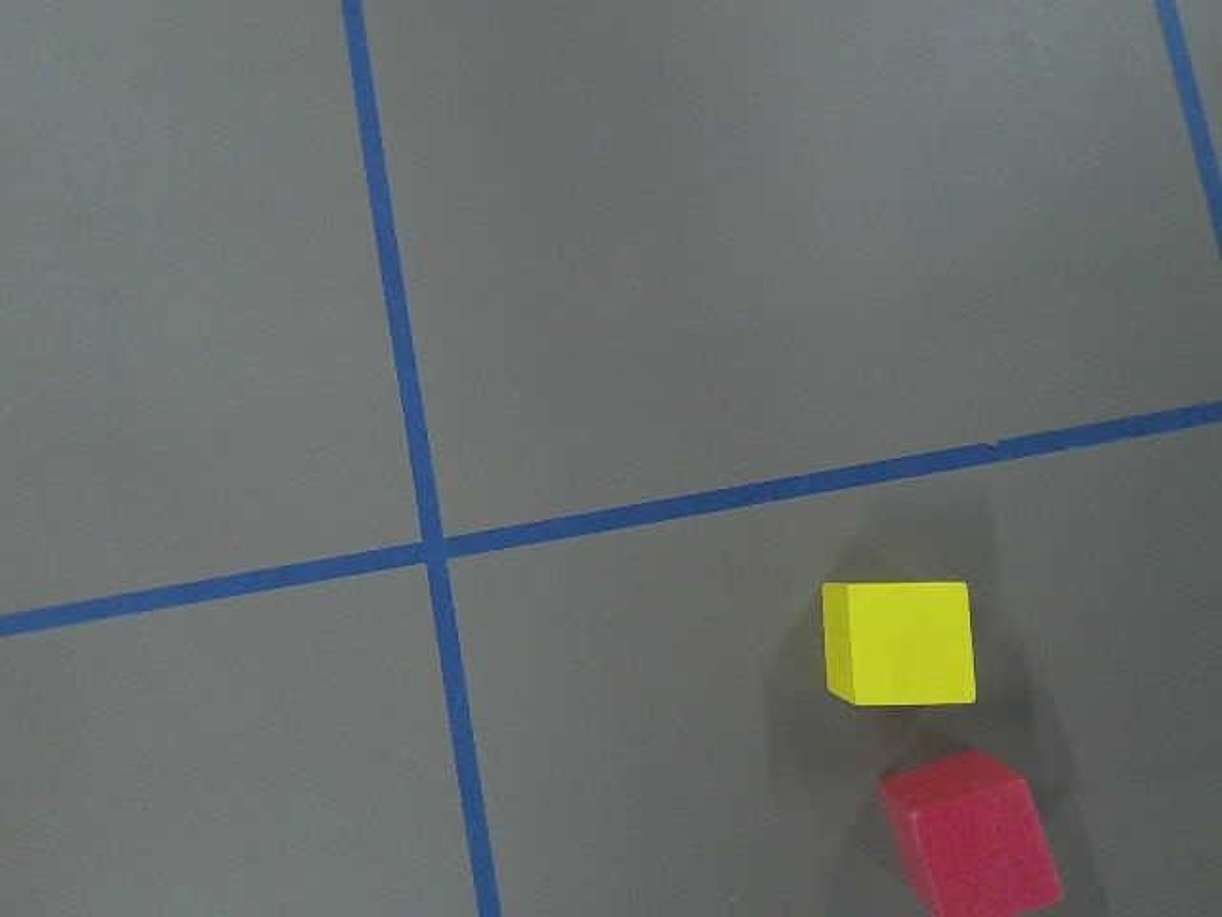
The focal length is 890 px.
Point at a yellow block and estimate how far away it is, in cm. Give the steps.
Position in the image: (898, 639)
Opposite edges: (899, 583), (899, 703)
Size in pixels = 703 − 583 = 120 px
True size ≈ 4.8 cm
Depth = focal length × true size ÷ size in pixels = 890 × 4.8 ÷ 120 = 35.6 cm
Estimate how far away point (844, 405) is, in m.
0.424
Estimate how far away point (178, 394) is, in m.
0.431
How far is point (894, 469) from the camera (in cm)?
42.1
